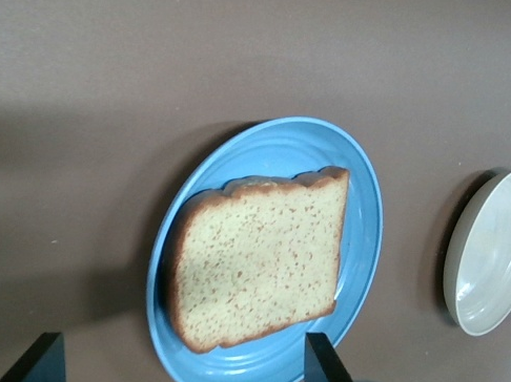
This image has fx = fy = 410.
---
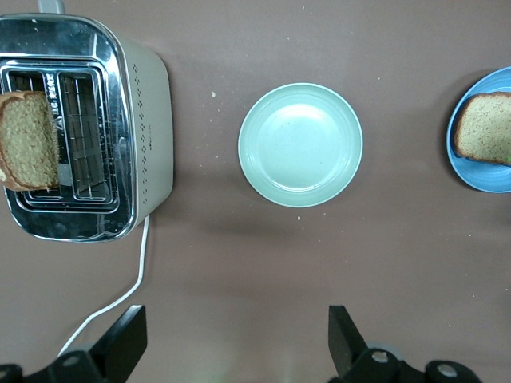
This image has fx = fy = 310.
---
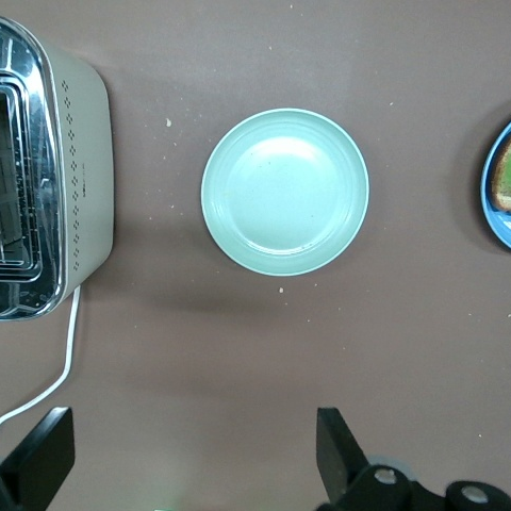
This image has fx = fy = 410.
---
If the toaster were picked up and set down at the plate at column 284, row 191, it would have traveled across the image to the right.
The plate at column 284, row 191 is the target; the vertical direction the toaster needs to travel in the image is down.
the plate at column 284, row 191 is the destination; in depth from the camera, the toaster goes farther
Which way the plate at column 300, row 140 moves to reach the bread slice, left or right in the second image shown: left.
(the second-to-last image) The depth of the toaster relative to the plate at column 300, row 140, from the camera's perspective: closer.
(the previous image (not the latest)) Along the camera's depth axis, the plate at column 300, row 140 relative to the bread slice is farther.
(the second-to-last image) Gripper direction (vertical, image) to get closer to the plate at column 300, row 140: up.
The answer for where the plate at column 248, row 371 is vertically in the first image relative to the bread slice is down.
